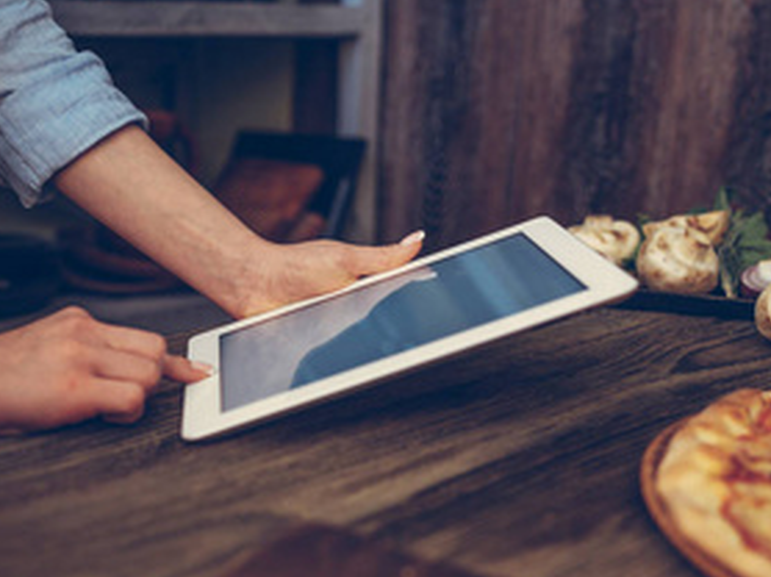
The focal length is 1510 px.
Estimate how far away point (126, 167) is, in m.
0.950
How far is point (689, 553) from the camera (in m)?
0.660
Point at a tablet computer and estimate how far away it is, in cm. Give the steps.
Position in the image: (392, 323)
Edges: (187, 395), (597, 256)
Size in the image = √((597 − 187)² + (395 − 256)²) = 433 px
Actual size ≈ 22.7 cm
Distance from the camera = focal length × actual size ÷ size in the image = 1510 × 22.7 ÷ 433 = 79.2 cm
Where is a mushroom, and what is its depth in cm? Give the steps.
Position in the image: (678, 259)
Edges: (642, 242), (716, 278)
Size in the image = √((716 − 642)² + (278 − 242)²) = 82 px
Actual size ≈ 5.7 cm
Distance from the camera = focal length × actual size ÷ size in the image = 1510 × 5.7 ÷ 82 = 105.0 cm
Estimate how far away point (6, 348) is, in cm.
82.3
